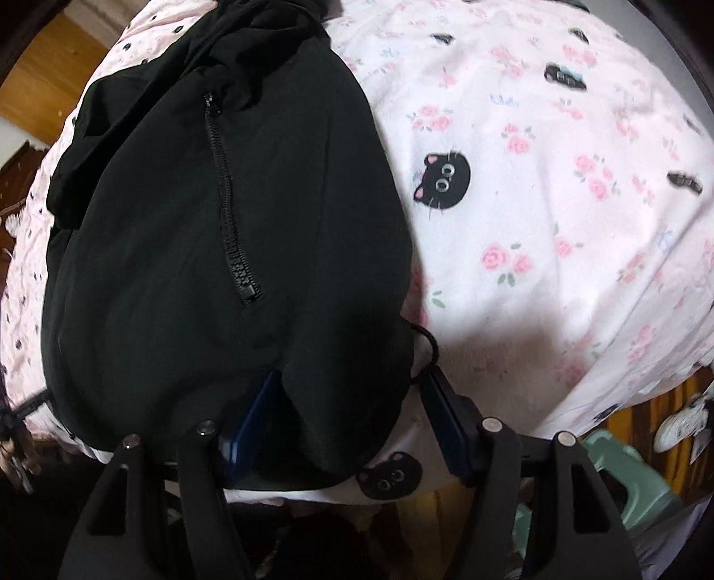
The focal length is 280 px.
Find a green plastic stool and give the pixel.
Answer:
(634, 482)

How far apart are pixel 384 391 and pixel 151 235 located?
0.488 ft

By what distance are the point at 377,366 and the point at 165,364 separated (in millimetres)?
109

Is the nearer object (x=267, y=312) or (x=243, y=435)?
(x=243, y=435)

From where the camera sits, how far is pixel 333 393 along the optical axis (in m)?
0.093

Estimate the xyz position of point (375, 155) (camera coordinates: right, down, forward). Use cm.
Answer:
(0.9, -5.6, 9.8)

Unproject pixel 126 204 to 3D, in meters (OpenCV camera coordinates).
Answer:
(-0.147, -0.061, 0.126)

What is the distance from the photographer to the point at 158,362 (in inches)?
4.62

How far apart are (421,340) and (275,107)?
0.442ft

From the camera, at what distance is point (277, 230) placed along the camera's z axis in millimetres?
110

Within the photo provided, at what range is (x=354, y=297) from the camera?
93 millimetres

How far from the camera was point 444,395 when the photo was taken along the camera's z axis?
0.282ft

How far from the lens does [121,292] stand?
12.7 cm

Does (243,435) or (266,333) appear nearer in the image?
(243,435)

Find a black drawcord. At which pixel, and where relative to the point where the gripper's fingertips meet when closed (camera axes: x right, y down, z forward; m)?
[435,346], offset (0.032, -0.017, -0.023)

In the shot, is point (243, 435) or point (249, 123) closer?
point (243, 435)

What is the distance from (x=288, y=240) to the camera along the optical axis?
109mm

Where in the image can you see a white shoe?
(683, 424)

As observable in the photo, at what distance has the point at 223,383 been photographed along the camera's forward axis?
0.367 feet

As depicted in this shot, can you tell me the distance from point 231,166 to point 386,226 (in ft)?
0.292
